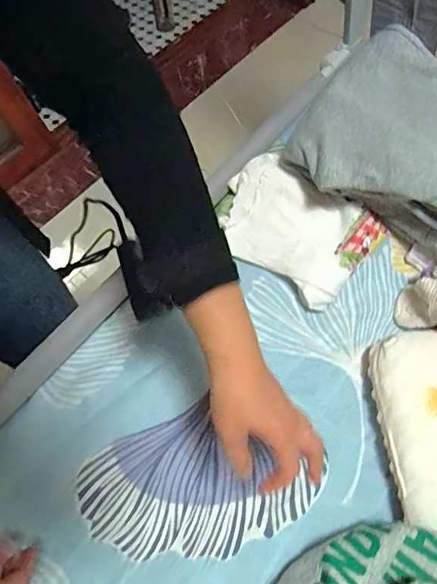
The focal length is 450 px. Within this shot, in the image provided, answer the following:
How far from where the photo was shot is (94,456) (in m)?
0.563

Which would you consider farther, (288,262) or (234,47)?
(234,47)

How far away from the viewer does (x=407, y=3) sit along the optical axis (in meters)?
0.635

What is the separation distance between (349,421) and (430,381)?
11.0cm

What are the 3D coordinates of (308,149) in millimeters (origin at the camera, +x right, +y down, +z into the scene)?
(114, -178, 544)

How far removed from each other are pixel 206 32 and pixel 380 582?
1.904 meters

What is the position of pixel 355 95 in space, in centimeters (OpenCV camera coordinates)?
(17.9, -25.6, 55.5)

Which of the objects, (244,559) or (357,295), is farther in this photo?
(357,295)

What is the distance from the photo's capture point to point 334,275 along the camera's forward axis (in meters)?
0.561

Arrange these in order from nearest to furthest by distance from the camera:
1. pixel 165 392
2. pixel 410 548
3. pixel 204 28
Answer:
1. pixel 410 548
2. pixel 165 392
3. pixel 204 28

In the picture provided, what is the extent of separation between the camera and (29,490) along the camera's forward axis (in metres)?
0.555

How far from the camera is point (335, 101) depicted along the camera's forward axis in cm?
54.9

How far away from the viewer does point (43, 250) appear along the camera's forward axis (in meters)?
0.627

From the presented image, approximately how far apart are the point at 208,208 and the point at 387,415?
314mm

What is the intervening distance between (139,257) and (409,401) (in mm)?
328

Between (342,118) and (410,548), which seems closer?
(410,548)

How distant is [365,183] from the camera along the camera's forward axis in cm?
52.6

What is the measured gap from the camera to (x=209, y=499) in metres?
0.537

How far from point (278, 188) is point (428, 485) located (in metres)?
0.398

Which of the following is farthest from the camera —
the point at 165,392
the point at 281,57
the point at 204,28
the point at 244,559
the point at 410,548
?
the point at 204,28

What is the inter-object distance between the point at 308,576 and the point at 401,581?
0.090m

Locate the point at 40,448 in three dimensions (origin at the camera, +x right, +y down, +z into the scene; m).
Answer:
(-0.196, 0.177, 0.574)

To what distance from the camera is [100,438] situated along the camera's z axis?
56.9cm
